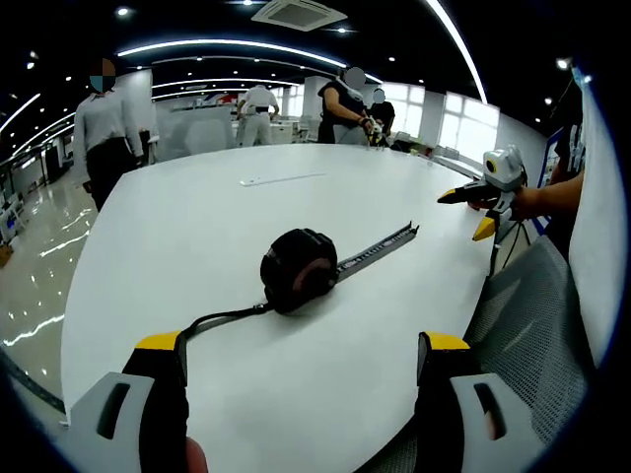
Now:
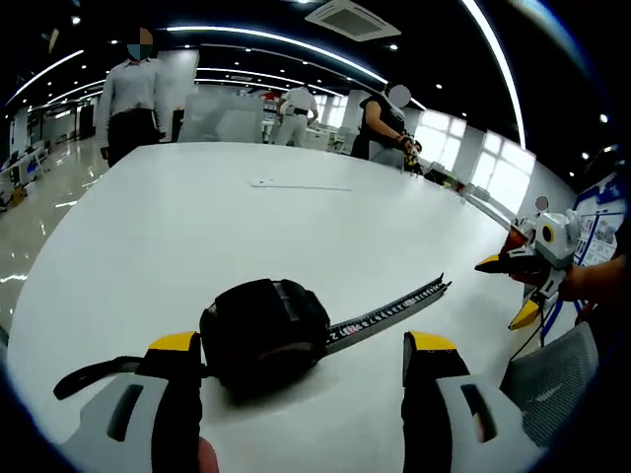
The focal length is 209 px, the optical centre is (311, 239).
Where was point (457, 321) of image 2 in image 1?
[430, 254]
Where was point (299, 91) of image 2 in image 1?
[257, 90]
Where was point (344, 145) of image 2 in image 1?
[309, 132]
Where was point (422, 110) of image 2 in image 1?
[379, 84]
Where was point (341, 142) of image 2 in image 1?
[305, 130]
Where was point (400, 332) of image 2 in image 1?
[385, 263]
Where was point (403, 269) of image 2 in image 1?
[380, 224]
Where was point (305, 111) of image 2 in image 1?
[266, 108]
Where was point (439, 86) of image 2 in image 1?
[392, 58]
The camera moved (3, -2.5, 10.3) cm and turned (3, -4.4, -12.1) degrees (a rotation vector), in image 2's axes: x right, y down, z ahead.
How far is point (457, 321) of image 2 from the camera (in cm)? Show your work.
Match in image 1: (430, 254)
Lens distortion: too large to triangulate
Depth by eye: about 24.0 cm
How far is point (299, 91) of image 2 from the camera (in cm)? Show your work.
Match in image 1: (257, 90)
Lens distortion: too large to triangulate
Depth by eye: about 206.5 cm
